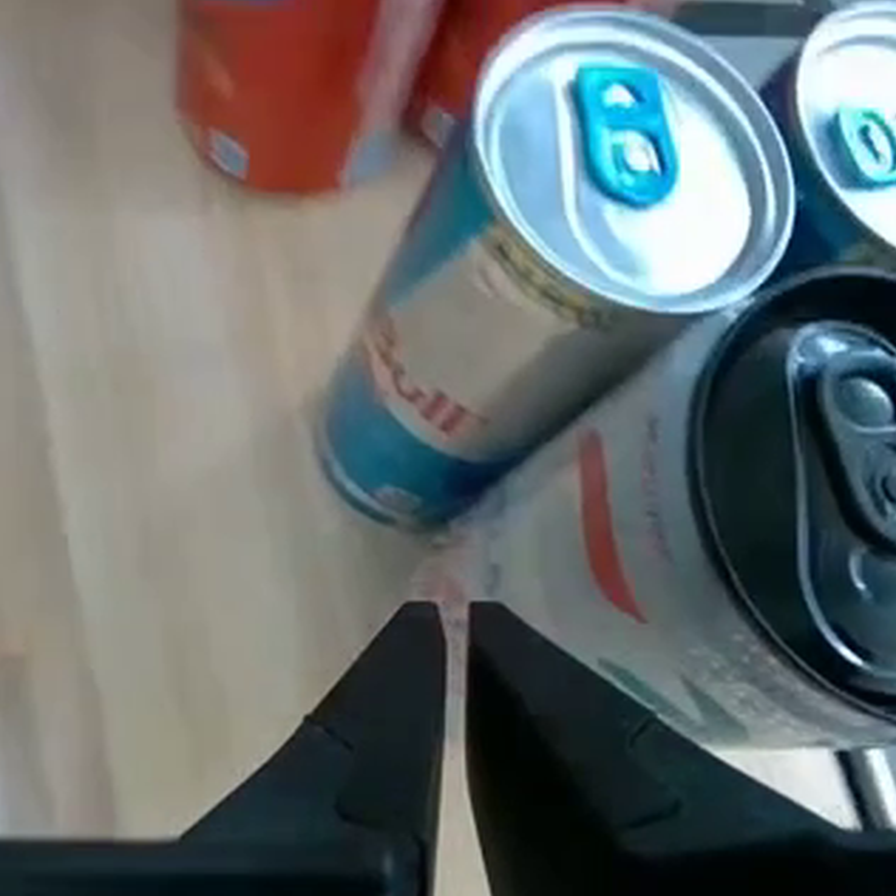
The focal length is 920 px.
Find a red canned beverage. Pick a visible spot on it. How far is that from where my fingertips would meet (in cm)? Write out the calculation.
Where the fingertips would meet: pixel (467, 649), depth ≈ 10.9 cm
Red canned beverage: pixel (293, 55), depth ≈ 21.2 cm
Ahead = object depth - fingertip depth = 21.2 - 10.9 = 10.3 cm
Right of the fingertips ≈ -3.0 cm
Down from the fingertips ≈ -11.9 cm
Total distance = sqrt(ahead^2 + right^2 + down^2) = sqrt(10.3^2 + (-3.0)^2 + (-11.9)^2) = 16.0 cm
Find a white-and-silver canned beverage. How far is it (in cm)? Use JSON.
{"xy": [602, 216], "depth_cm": 13.2}
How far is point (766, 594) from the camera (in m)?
0.10
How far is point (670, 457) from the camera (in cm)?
10.7
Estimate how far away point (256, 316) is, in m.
0.26
